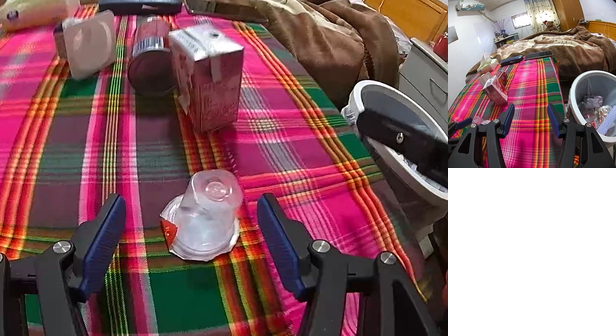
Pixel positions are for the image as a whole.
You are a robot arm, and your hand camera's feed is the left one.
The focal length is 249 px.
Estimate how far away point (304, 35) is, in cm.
67.0
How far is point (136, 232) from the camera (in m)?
0.135
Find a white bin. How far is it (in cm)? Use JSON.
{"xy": [391, 103], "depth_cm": 33.5}
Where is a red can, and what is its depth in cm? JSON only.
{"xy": [150, 62], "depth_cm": 20.3}
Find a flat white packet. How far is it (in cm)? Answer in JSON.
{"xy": [87, 43], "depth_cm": 22.3}
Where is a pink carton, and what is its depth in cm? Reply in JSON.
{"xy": [208, 77], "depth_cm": 15.9}
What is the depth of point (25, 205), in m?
0.132
